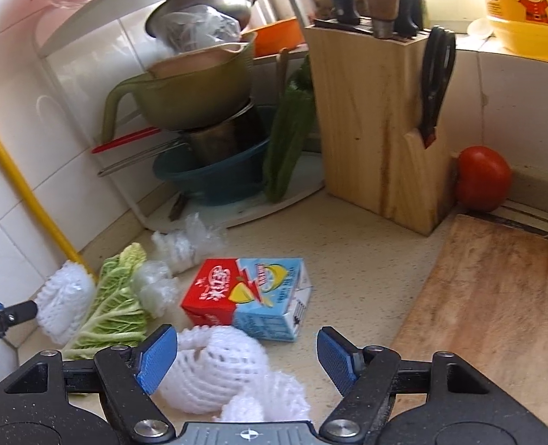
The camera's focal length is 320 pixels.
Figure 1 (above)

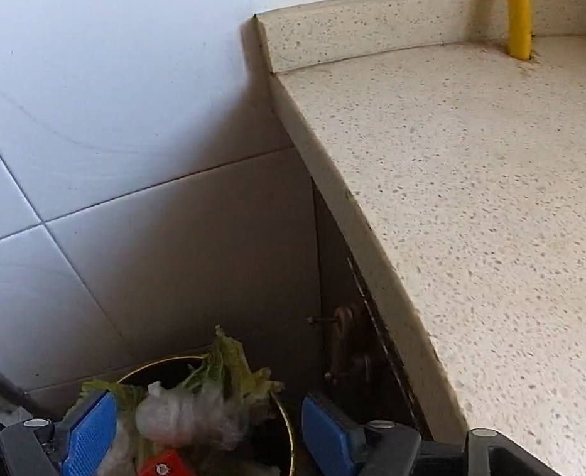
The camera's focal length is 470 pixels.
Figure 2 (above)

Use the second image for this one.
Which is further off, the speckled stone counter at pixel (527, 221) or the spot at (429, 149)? the spot at (429, 149)
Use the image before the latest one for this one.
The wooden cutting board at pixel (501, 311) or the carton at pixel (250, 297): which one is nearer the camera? the wooden cutting board
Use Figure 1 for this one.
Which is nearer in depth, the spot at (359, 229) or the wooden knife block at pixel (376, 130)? the wooden knife block at pixel (376, 130)
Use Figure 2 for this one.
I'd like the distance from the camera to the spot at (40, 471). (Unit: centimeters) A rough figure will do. 6cm
